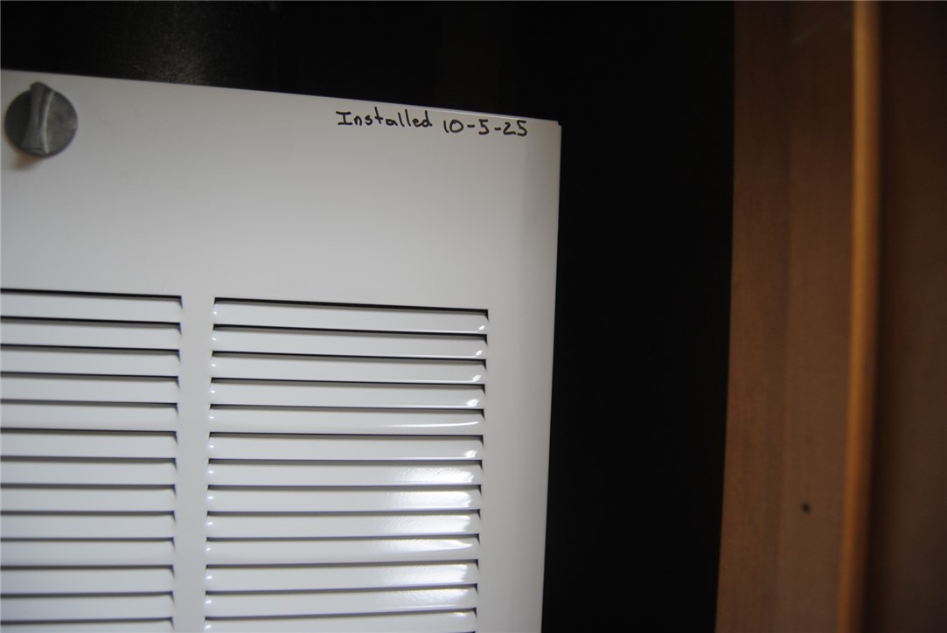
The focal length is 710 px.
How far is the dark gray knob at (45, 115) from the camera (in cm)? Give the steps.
Edge pixels: (40, 82), (40, 158)
Physical span ≈ 3.2 cm
Span in the image = 158 - 82 = 76 px
Depth = focal length · physical span / span in the image = 710 · 3.2 / 76 = 29.9 cm
